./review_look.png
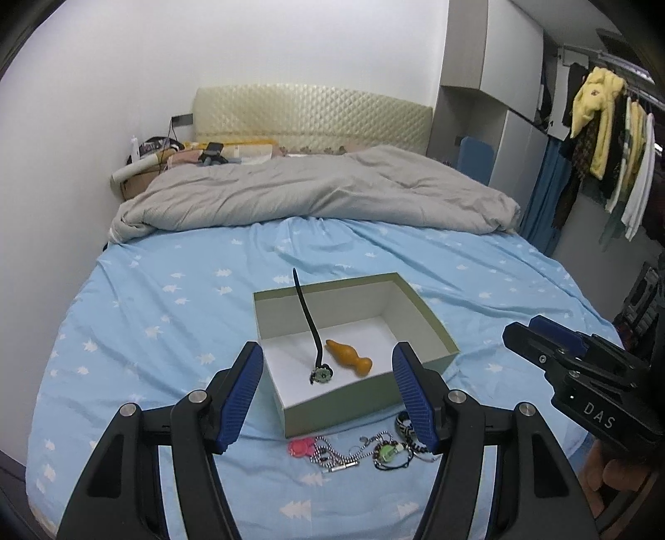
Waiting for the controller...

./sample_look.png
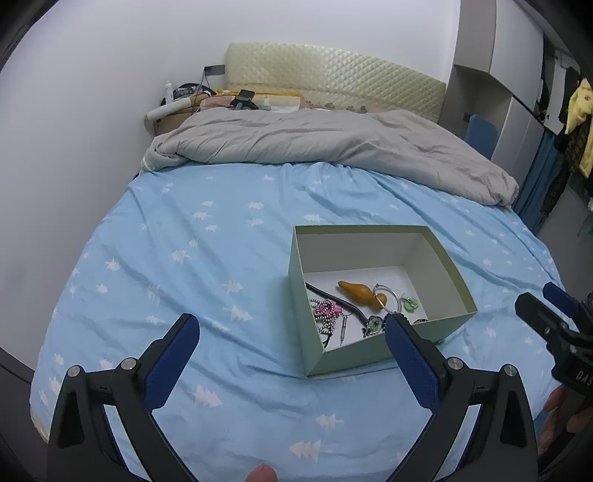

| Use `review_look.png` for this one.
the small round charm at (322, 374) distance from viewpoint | 0.368 m |
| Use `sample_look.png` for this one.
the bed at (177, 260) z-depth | 0.384 m |
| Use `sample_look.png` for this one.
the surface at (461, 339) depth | 0.308 m |
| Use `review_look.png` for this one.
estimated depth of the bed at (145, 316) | 0.407 m |
